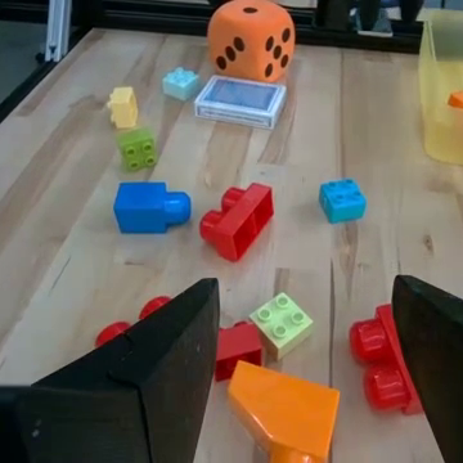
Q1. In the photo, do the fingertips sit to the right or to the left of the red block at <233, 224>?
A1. right

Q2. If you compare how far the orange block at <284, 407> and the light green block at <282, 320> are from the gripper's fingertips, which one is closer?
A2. the orange block

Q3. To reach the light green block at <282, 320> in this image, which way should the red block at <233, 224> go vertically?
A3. down

